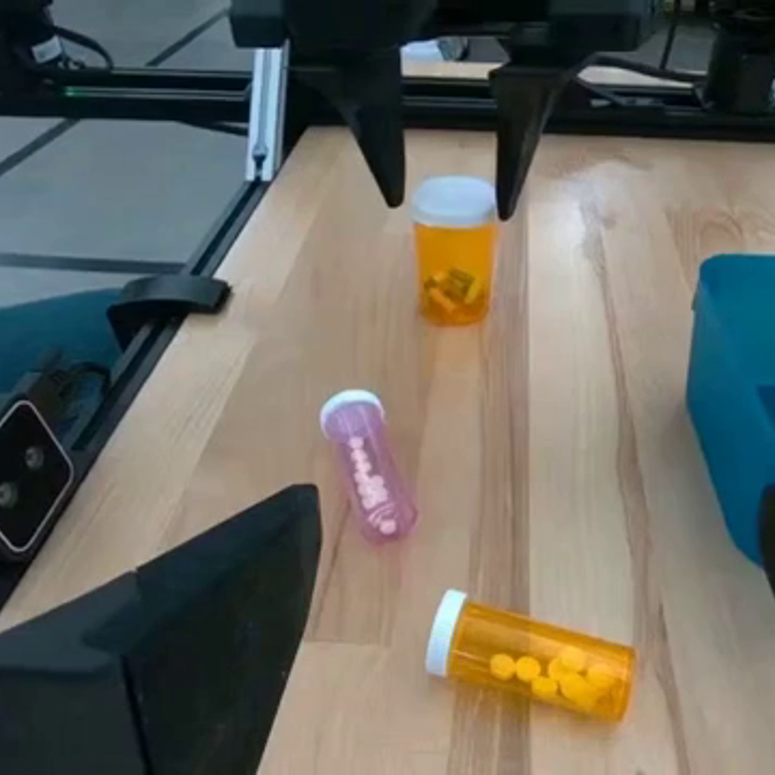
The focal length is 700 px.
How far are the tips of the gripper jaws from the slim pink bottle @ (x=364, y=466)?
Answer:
174 millimeters
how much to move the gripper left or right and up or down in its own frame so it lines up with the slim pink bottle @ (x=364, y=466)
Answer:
52 millimeters to the left, 69 millimeters down
